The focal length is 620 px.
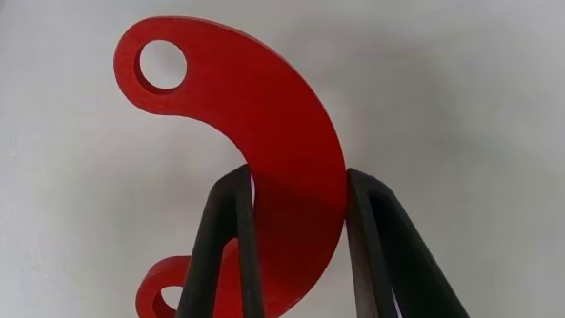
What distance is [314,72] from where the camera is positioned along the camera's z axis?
17.2cm

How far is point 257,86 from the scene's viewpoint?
0.123 m

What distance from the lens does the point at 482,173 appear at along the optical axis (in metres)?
0.172

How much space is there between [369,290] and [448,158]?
0.082 m

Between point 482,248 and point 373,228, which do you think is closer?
point 373,228

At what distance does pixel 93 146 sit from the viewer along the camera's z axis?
0.167 meters

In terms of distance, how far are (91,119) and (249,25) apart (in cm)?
5.0

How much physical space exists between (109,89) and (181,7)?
1.19 inches

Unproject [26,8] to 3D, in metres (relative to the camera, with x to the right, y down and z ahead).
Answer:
(-0.071, -0.041, 0.170)

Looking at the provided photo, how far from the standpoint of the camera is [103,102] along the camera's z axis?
0.168 m

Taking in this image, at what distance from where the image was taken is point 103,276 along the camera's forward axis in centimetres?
16.3

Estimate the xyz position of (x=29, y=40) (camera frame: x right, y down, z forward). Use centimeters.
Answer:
(-7.0, -3.2, 16.9)

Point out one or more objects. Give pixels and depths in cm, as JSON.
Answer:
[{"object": "red C-curve", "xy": [263, 126], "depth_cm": 12.4}]

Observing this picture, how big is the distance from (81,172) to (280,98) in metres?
0.071

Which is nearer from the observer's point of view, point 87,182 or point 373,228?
point 373,228

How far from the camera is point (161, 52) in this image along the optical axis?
0.165m

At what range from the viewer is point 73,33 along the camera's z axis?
170 millimetres

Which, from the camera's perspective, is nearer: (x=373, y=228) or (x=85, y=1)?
(x=373, y=228)
